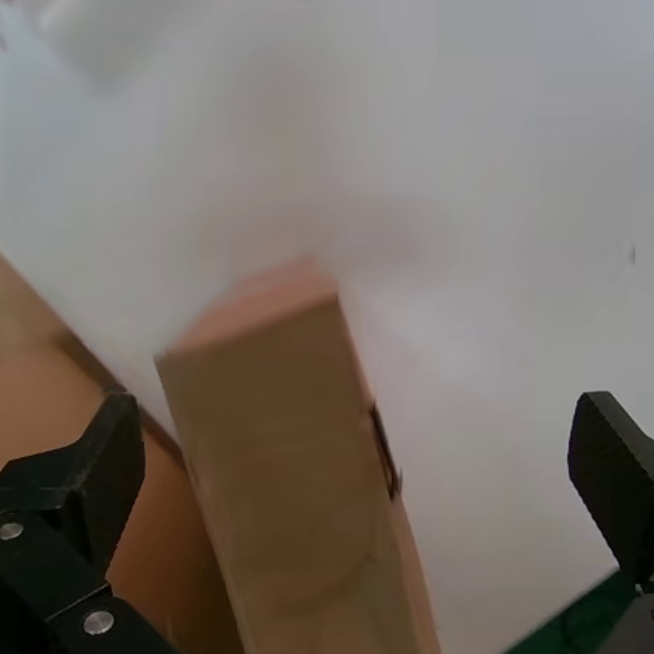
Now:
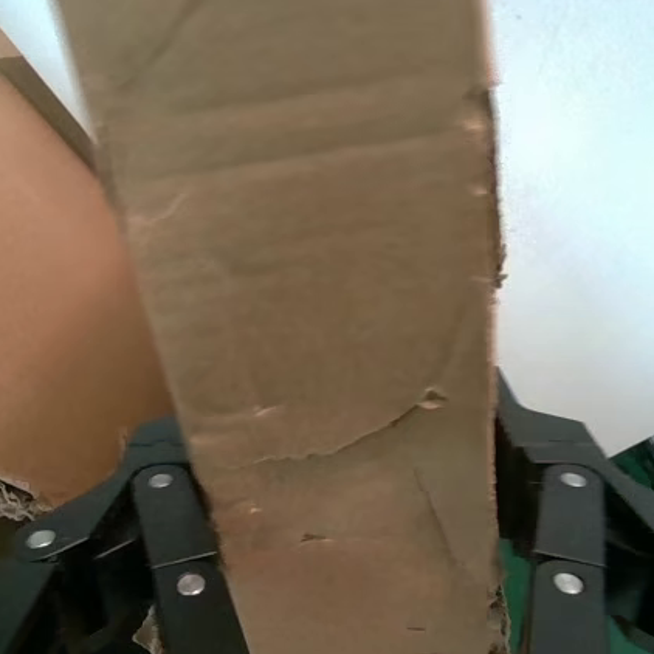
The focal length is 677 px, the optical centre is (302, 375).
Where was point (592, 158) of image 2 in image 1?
[499, 360]
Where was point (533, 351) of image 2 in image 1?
[484, 511]
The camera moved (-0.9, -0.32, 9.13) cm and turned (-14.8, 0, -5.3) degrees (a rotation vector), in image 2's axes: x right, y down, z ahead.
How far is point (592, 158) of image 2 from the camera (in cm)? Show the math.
Same point in image 1: (499, 360)
Lens distortion: small
Without the rotation = (499, 360) rotated by (14.8, 0, 5.3) degrees = (515, 200)
Parallax in x = 515 - 592 = -77 px
Pixels from centre = 515 - 302 = 213 px
Depth = (focal length * move right - pixels from centre * move ahead) / parallax = (677 * (-0.9) - 213 * 9.13) / (-77) = (-609.3 - 1944.69) / (-77) = -2553.99 / (-77) = 33.2 cm
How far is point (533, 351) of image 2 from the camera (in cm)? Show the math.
Same point in image 1: (484, 511)
Lens distortion: small
Without the rotation = (484, 511) rotated by (14.8, 0, 5.3) degrees = (475, 350)
Parallax in x = 475 - 533 = -58 px
Pixels from centre = 475 - 302 = 173 px
Depth = (focal length * move right - pixels from centre * move ahead) / parallax = (677 * (-0.9) - 173 * 9.13) / (-58) = (-609.3 - 1579.49) / (-58) = -2188.79 / (-58) = 37.7 cm
